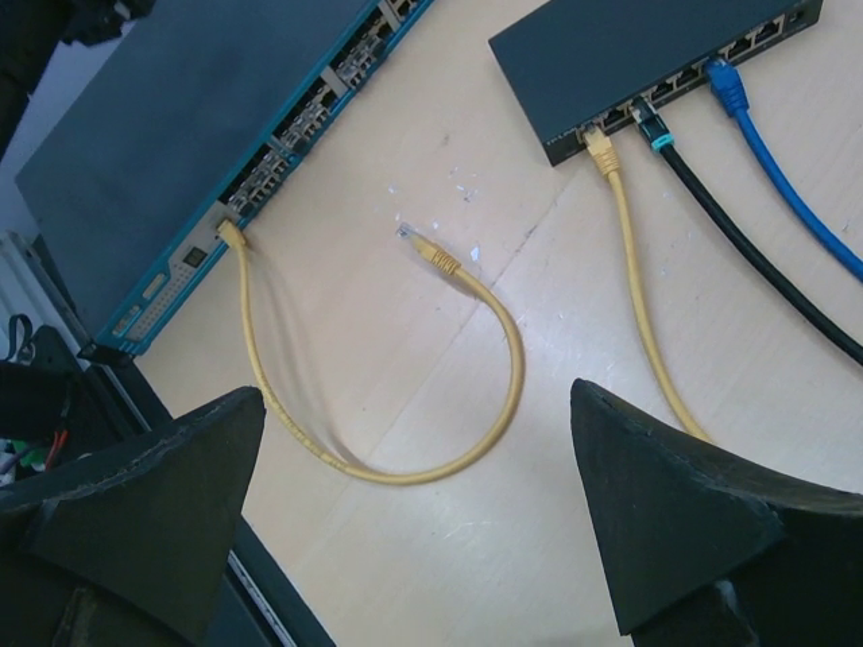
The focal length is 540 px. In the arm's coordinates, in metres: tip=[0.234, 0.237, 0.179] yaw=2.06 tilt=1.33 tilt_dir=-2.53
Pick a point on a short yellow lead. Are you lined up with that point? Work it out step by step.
Short yellow lead: at (634, 283)
Where the gripper would land, going straight down: (553, 474)
Gap right in the picture: about 0.056 m
Gap up in the picture: about 0.092 m
Picture right, in the arm's axes = (cos(yaw), sin(yaw)) = (cos(2.06), sin(2.06)) = (-0.470, 0.883)
Picture up, in the arm's axes = (-sin(yaw), cos(yaw)) = (-0.883, -0.470)
Move = gap right * picture right + gap up * picture up = 0.056 * (-0.470, 0.883) + 0.092 * (-0.883, -0.470) = (-0.108, 0.006) m
Goal = tip + move = (0.234, 0.237) + (-0.108, 0.006) = (0.126, 0.243) m
Length of the move = sqrt((-0.108)^2 + 0.006^2) = 0.108 m
Lined up (within 0.02 m)? 0.108 >= 0.02, so no
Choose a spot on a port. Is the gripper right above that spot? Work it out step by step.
Port: at (243, 205)
Where the gripper would land, going straight down: (553, 474)
Gap right in the picture: about -0.213 m
Gap up in the picture: about 0.215 m
Picture right, in the arm's axes = (cos(yaw), sin(yaw)) = (cos(2.06), sin(2.06)) = (-0.470, 0.883)
Picture up, in the arm's axes = (-sin(yaw), cos(yaw)) = (-0.883, -0.470)
Move = gap right * picture right + gap up * picture up = -0.213 * (-0.470, 0.883) + 0.215 * (-0.883, -0.470) = (-0.090, -0.289) m
Goal = tip + move = (0.234, 0.237) + (-0.090, -0.289) = (0.144, -0.052) m
Length of the move = sqrt((-0.090)^2 + (-0.289)^2) = 0.303 m
Lined up (within 0.02 m)? 0.303 >= 0.02, so no
